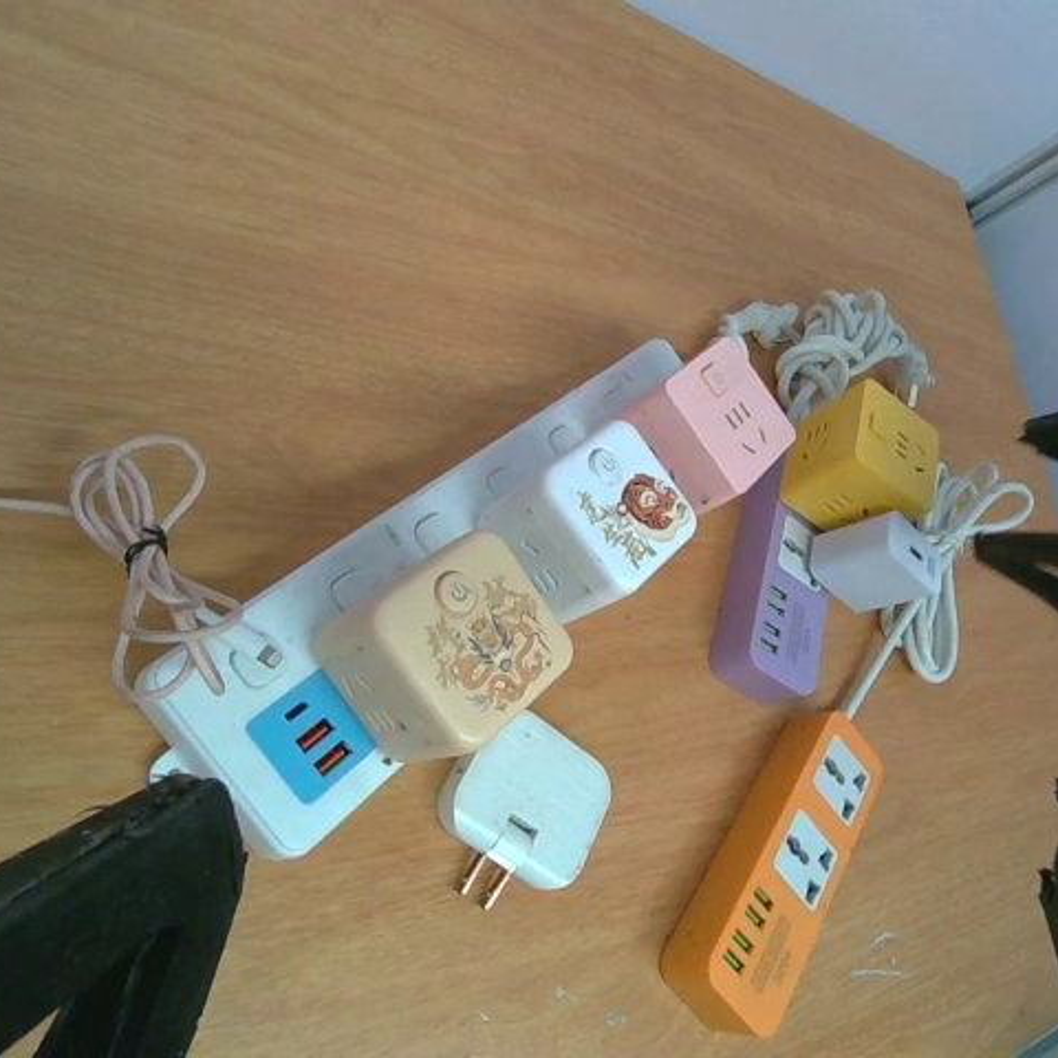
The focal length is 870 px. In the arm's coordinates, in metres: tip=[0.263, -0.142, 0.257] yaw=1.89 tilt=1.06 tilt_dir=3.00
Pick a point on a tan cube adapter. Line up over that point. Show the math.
Tan cube adapter: at (455, 649)
Spot straight below the gripper: (155, 884)
Offset right in the picture ≈ 0.052 m
Offset up in the picture ≈ 0.067 m
Picture right, in the arm's axes = (cos(yaw), sin(yaw)) = (cos(1.89), sin(1.89)) = (-0.314, 0.949)
Picture up, in the arm's axes = (-sin(yaw), cos(yaw)) = (-0.949, -0.314)
Move = offset right * picture right + offset up * picture up = 0.052 * (-0.314, 0.949) + 0.067 * (-0.949, -0.314) = (-0.080, 0.028) m
Target = tip + move = (0.263, -0.142) + (-0.080, 0.028) = (0.183, -0.114) m
Distance to move = sqrt((-0.080)^2 + 0.028^2) = 0.085 m
Lined up already (within 0.02 m)? 0.085 >= 0.02, so no
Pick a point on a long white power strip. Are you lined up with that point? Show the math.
Long white power strip: at (294, 781)
Spot straight below the gripper: (155, 884)
Offset right in the picture ≈ 0.028 m
Offset up in the picture ≈ 0.032 m
Picture right, in the arm's axes = (cos(yaw), sin(yaw)) = (cos(1.89), sin(1.89)) = (-0.314, 0.949)
Picture up, in the arm's axes = (-sin(yaw), cos(yaw)) = (-0.949, -0.314)
Move = offset right * picture right + offset up * picture up = 0.028 * (-0.314, 0.949) + 0.032 * (-0.949, -0.314) = (-0.039, 0.017) m
Target = tip + move = (0.263, -0.142) + (-0.039, 0.017) = (0.224, -0.125) m
Distance to move = sqrt((-0.039)^2 + 0.017^2) = 0.043 m
Lined up (within 0.02 m)? 0.043 >= 0.02, so no
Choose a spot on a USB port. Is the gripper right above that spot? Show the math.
USB port: at (318, 728)
Spot straight below the gripper: (155, 884)
Offset right in the picture ≈ 0.033 m
Offset up in the picture ≈ 0.050 m
Picture right, in the arm's axes = (cos(yaw), sin(yaw)) = (cos(1.89), sin(1.89)) = (-0.314, 0.949)
Picture up, in the arm's axes = (-sin(yaw), cos(yaw)) = (-0.949, -0.314)
Move = offset right * picture right + offset up * picture up = 0.033 * (-0.314, 0.949) + 0.050 * (-0.949, -0.314) = (-0.058, 0.016) m
Target = tip + move = (0.263, -0.142) + (-0.058, 0.016) = (0.205, -0.126) m
Distance to move = sqrt((-0.058)^2 + 0.016^2) = 0.060 m
Lined up (within 0.02 m)? 0.060 >= 0.02, so no
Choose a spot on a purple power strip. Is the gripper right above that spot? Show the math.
Purple power strip: at (768, 638)
Spot straight below the gripper: (155, 884)
Offset right in the picture ≈ 0.249 m
Offset up in the picture ≈ 0.125 m
Picture right, in the arm's axes = (cos(yaw), sin(yaw)) = (cos(1.89), sin(1.89)) = (-0.314, 0.949)
Picture up, in the arm's axes = (-sin(yaw), cos(yaw)) = (-0.949, -0.314)
Move = offset right * picture right + offset up * picture up = 0.249 * (-0.314, 0.949) + 0.125 * (-0.949, -0.314) = (-0.197, 0.197) m
Target = tip + move = (0.263, -0.142) + (-0.197, 0.197) = (0.066, 0.055) m
Distance to move = sqrt((-0.197)^2 + 0.197^2) = 0.279 m
Lined up (within 0.02 m)? 0.279 >= 0.02, so no
